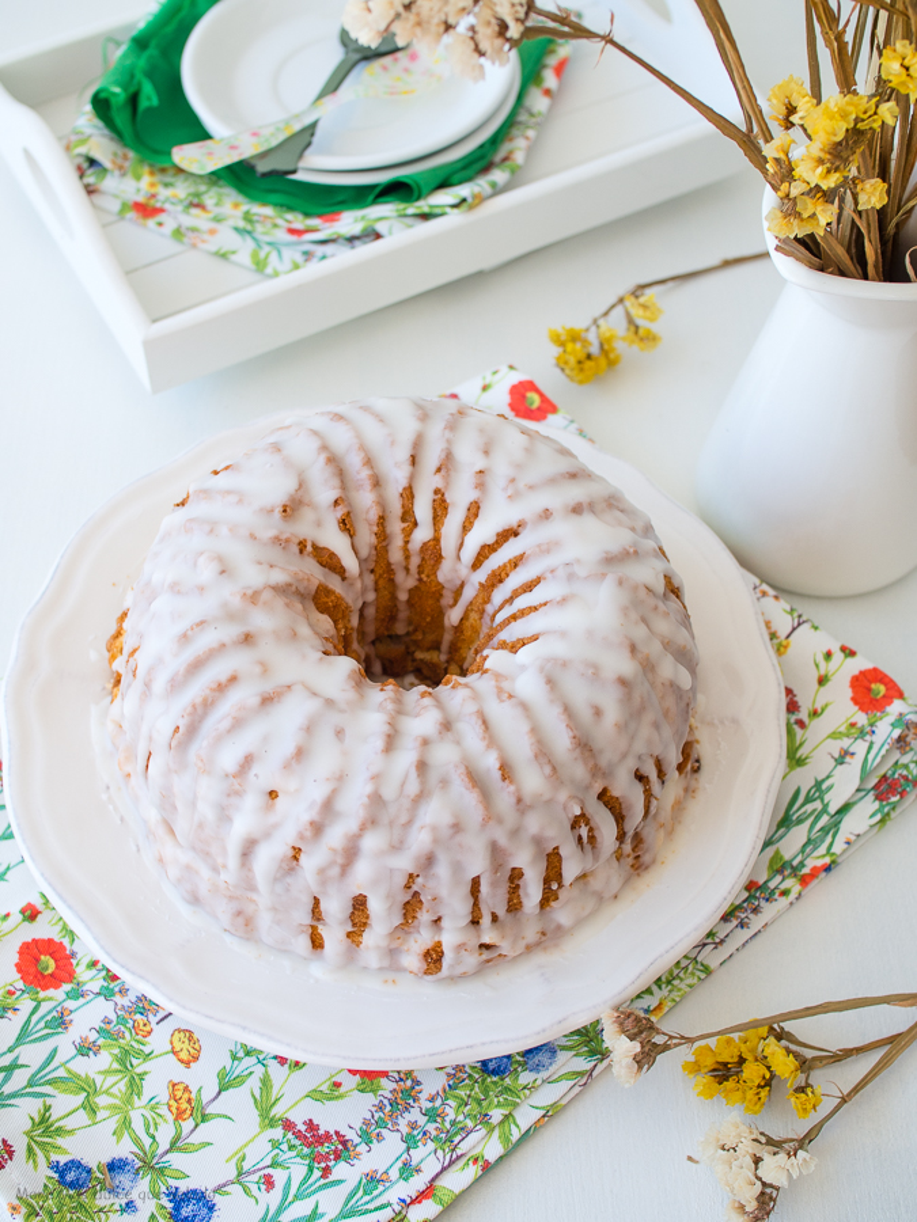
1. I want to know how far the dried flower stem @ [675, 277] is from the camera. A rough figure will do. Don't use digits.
Eight hundred fifty-six millimetres
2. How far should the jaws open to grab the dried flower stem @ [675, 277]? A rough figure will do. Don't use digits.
Four millimetres
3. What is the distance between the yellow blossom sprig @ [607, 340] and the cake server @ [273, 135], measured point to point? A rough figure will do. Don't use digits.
Two hundred six millimetres
